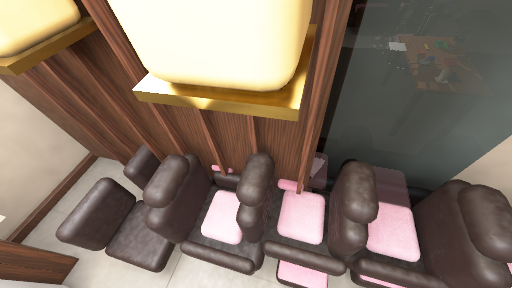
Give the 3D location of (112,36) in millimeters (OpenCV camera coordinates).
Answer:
(-745, -558, 1036)

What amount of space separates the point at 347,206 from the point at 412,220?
84.2cm

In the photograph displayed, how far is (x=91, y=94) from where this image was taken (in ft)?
5.397

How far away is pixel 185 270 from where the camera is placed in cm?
200.6

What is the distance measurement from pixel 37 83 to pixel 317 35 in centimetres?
214.3

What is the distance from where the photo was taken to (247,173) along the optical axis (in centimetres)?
138.5

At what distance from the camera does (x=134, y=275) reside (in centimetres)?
201.7

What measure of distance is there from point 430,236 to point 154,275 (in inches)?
96.67

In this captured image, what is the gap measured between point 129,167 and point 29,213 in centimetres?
181.0

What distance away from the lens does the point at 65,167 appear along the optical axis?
270.8 centimetres

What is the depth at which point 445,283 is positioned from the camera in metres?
1.300

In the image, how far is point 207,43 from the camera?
421 mm

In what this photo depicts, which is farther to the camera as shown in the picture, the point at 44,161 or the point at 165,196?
the point at 44,161

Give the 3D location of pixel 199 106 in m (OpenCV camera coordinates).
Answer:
(-0.157, -0.104, 0.553)

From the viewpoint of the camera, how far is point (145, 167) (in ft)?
6.302

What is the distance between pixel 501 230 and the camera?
1037 mm

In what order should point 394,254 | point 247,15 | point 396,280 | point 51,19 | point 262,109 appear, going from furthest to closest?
point 394,254, point 396,280, point 51,19, point 262,109, point 247,15

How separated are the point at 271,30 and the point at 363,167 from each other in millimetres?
1230

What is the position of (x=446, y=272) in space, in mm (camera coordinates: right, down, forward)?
(1225, 826, 1283)

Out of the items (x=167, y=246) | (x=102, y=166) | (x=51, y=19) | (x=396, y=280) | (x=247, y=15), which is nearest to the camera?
(x=247, y=15)

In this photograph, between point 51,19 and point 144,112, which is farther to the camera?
point 144,112

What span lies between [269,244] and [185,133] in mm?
1135

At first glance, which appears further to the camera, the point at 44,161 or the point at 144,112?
the point at 44,161
